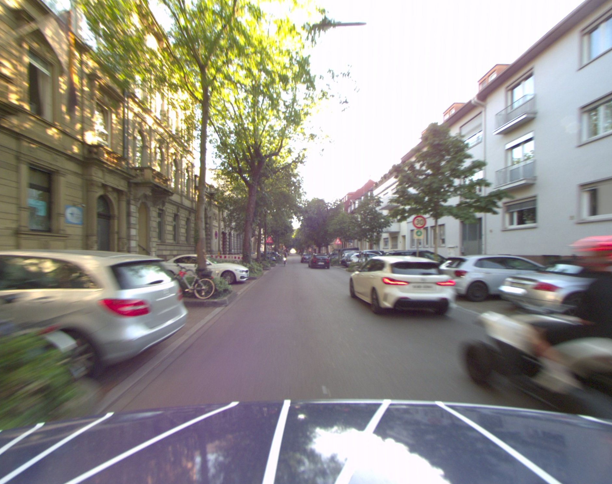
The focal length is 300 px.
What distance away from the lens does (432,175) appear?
13.4 metres

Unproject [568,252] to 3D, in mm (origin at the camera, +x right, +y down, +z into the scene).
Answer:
(10741, 445, 12858)

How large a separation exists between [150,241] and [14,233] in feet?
26.6

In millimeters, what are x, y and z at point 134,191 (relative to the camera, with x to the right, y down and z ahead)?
(-8820, -2567, 14684)

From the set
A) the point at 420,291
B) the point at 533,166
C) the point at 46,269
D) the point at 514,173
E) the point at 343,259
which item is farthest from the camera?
the point at 343,259

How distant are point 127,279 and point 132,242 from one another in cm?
1297

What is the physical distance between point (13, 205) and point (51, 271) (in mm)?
8072

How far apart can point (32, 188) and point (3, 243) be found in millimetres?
2250

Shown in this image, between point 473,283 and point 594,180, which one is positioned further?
point 594,180

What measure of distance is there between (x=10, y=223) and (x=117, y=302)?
8.71 meters

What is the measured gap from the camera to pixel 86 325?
10.1 ft

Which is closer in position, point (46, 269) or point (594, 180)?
point (46, 269)

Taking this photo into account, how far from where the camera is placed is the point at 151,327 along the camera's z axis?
3.61m

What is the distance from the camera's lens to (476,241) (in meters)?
19.3

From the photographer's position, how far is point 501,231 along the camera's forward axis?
16.7m

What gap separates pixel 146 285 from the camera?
420 centimetres

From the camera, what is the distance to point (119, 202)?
13733 mm

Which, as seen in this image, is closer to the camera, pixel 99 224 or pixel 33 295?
pixel 33 295

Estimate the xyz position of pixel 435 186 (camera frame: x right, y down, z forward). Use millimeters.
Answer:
(4797, -2046, 11460)

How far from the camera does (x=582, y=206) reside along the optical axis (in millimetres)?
12476

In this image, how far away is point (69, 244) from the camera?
35.3 feet

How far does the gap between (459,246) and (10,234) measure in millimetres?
23118

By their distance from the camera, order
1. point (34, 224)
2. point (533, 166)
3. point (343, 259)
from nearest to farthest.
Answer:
point (34, 224)
point (533, 166)
point (343, 259)
